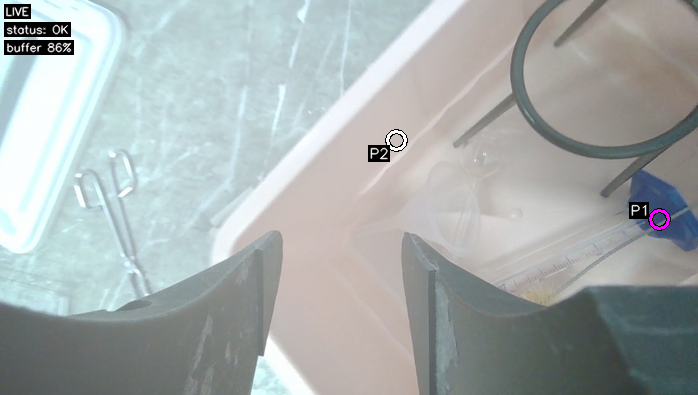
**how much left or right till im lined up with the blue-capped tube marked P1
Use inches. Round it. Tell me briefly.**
Roughly 8in right for the blue-capped tube marked P1.

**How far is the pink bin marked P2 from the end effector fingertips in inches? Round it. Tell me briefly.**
About 4in.

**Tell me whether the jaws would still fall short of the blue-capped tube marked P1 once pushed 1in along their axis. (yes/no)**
Yes.

